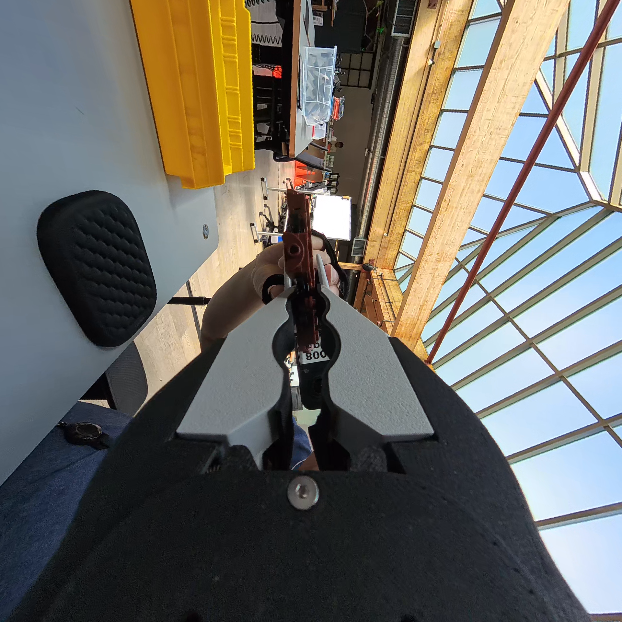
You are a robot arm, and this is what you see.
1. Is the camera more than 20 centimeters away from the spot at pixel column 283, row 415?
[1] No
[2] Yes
1
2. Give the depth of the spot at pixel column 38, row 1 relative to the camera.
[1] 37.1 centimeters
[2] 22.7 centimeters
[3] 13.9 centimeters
2
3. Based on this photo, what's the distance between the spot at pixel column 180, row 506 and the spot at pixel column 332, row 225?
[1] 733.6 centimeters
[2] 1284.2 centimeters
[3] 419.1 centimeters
3
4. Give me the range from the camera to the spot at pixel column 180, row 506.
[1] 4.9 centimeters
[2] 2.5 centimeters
1
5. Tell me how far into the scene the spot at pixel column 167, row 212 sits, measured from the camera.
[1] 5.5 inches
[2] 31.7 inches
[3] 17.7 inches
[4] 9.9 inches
3
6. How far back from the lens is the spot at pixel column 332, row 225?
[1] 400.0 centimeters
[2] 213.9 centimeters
1
